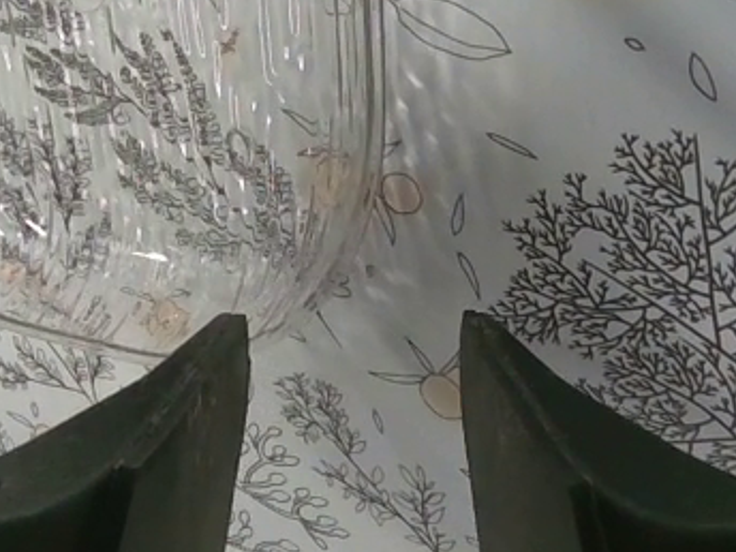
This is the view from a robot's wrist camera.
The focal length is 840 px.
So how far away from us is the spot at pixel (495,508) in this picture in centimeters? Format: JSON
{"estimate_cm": 11}
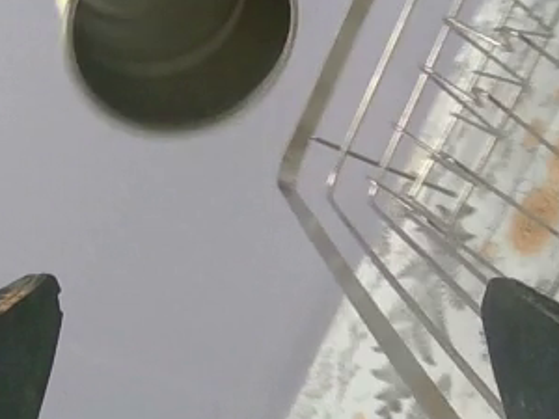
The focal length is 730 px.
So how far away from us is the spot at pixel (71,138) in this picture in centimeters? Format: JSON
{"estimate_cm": 54}
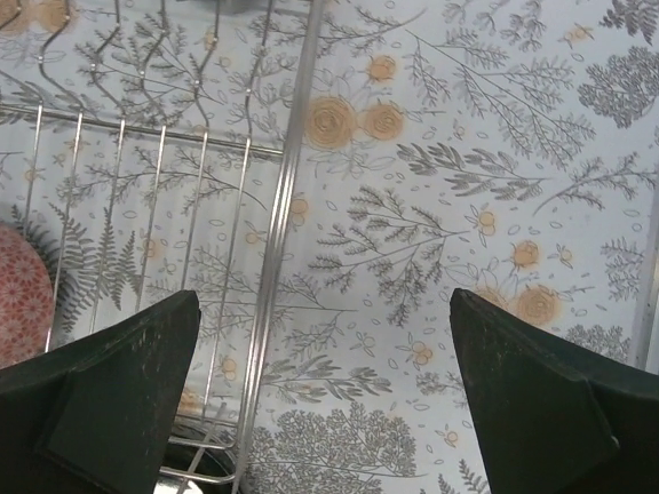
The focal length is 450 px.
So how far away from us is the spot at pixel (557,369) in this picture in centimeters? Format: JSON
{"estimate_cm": 8}
